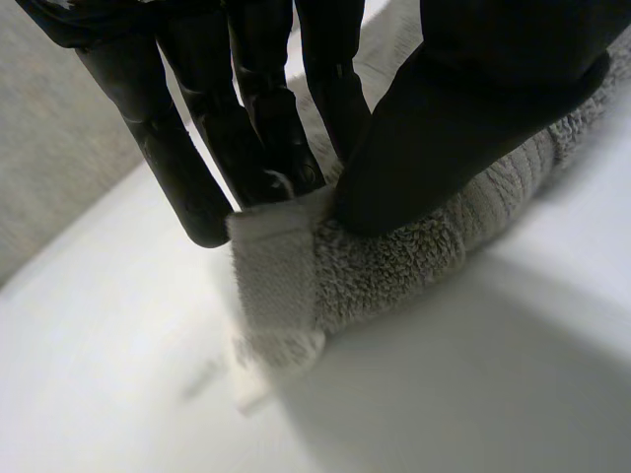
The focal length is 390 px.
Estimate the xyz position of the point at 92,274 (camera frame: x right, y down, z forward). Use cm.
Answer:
(-20.3, 3.1, 34.8)

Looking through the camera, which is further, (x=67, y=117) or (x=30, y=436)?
(x=67, y=117)

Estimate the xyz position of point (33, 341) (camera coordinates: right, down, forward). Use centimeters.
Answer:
(-23.1, 8.3, 31.2)

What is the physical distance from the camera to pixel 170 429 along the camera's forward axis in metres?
0.146

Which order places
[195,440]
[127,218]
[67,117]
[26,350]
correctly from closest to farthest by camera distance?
[195,440] < [26,350] < [127,218] < [67,117]

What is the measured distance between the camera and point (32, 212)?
23.36 inches

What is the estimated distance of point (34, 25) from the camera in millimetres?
533

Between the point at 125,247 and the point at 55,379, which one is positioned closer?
the point at 55,379

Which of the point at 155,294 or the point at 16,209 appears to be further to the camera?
the point at 16,209

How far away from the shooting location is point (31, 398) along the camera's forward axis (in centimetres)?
23.6

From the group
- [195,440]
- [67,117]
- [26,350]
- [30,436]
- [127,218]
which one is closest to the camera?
[195,440]

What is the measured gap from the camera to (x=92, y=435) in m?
0.171

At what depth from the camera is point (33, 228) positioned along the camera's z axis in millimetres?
600

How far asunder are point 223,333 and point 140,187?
0.393 meters

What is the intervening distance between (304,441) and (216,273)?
0.395 feet

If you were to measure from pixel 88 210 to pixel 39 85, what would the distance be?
0.192m

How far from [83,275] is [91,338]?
14.1cm

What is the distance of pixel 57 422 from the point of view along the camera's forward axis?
0.196 meters

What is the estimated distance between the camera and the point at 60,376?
23.3cm

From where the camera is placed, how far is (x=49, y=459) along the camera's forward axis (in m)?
0.177

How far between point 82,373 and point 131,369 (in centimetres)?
5.0

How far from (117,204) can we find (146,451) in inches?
17.26

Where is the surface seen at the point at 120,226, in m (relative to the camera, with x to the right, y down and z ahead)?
(-0.210, -0.015, 0.414)
